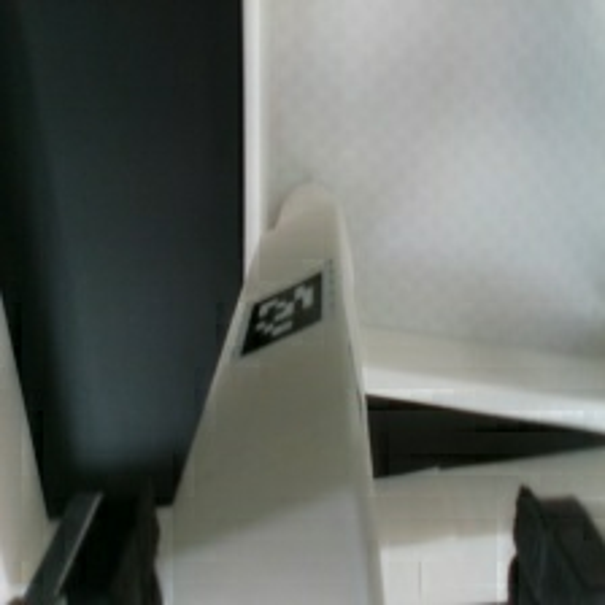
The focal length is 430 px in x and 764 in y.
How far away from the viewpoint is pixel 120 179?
189 millimetres

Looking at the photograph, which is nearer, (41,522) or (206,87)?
(206,87)

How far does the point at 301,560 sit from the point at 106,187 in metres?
0.164

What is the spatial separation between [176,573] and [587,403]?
0.197m

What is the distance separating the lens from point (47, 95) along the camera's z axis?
0.602ft

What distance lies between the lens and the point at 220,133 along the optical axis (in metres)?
0.183

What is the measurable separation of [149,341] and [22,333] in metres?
0.061

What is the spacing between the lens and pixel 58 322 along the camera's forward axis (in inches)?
8.01

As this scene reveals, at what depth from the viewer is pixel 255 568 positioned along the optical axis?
6.1cm

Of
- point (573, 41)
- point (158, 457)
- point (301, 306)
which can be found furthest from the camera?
point (158, 457)

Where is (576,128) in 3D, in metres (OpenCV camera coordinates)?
(0.111, -0.039, 0.177)

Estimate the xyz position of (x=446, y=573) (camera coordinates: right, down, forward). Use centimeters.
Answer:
(6.1, 6.8, 18.6)

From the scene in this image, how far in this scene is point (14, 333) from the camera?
0.672 feet

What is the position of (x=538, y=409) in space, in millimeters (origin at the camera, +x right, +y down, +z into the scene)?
(105, 28, 195)

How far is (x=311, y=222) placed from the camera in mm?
161

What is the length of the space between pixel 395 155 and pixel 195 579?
0.143 m

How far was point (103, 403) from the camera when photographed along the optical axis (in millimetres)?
211

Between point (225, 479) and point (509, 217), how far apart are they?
157 mm

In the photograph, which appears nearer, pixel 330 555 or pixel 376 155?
pixel 330 555

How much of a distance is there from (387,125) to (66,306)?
0.155 m

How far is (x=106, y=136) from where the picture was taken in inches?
7.31

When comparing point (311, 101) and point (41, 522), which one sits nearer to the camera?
point (311, 101)

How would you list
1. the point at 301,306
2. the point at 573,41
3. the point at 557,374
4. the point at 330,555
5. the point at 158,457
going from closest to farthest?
the point at 330,555 < the point at 301,306 < the point at 573,41 < the point at 557,374 < the point at 158,457
